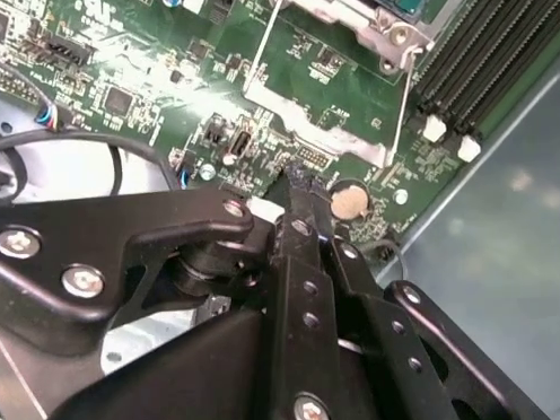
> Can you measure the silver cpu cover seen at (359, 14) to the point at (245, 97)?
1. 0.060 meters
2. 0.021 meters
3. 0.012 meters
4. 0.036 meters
1. 0.060 meters
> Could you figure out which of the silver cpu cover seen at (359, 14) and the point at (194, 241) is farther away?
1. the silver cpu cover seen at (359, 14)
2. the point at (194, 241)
1. the silver cpu cover seen at (359, 14)
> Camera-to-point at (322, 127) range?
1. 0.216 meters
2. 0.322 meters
1. 0.216 meters
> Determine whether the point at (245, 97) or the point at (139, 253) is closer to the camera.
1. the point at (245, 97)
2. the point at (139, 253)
2. the point at (139, 253)
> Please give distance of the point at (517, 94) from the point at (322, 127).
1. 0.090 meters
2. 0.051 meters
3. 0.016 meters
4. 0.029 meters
1. 0.090 meters
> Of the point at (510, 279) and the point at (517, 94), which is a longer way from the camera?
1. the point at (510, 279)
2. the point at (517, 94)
2. the point at (517, 94)
